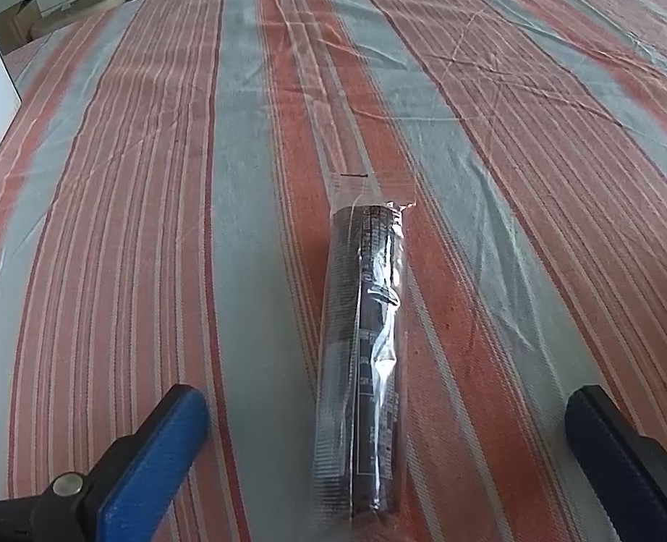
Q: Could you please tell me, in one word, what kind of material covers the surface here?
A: Fabric
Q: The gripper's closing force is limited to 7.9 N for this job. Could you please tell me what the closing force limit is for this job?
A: It is 7.9 N.
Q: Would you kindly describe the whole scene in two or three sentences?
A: A dark, cylindrical item in a clear plastic wrapper lies on a striped cloth in red, pink and pale grey-blue. Two gripper fingers with blue and black parts reach in from the lower left and lower right, on either side of the item. Part of a white object is visible at the left edge, with something brownish in the top left corner.
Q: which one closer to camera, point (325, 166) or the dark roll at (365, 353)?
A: the dark roll at (365, 353)
